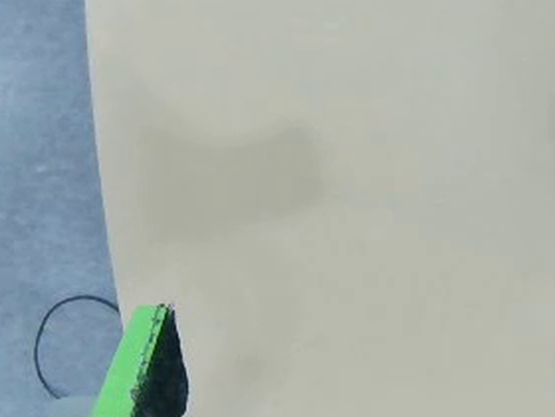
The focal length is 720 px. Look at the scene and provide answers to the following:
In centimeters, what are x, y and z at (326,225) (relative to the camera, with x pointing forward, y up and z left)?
(33.5, -0.8, -2.2)

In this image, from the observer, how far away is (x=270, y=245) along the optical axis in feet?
1.107

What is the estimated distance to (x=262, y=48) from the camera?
312 mm

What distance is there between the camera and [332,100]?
1.045ft

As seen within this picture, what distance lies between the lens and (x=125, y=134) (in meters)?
0.323

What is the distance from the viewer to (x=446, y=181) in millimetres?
330

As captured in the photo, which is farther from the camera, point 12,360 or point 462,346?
point 12,360

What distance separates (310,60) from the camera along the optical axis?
0.314 meters

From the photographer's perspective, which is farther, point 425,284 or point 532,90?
point 425,284

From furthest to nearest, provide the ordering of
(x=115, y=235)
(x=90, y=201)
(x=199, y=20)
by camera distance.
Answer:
(x=90, y=201), (x=115, y=235), (x=199, y=20)

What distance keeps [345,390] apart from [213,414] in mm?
69

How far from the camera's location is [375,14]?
30.8 centimetres

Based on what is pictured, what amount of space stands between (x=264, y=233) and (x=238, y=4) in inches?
4.12

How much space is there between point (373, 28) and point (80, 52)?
0.969 metres

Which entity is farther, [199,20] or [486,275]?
[486,275]

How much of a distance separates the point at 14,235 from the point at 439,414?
3.500 feet

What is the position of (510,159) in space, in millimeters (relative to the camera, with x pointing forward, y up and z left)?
(328, 22, -110)

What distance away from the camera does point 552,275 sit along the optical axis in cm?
34.5

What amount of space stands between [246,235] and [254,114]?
0.057 m

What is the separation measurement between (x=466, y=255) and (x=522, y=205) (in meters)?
0.036

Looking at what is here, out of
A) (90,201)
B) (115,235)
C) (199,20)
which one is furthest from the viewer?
(90,201)

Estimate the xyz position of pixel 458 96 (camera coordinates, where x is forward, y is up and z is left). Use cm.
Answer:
(31.9, 5.1, -8.3)

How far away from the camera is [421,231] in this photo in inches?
13.26
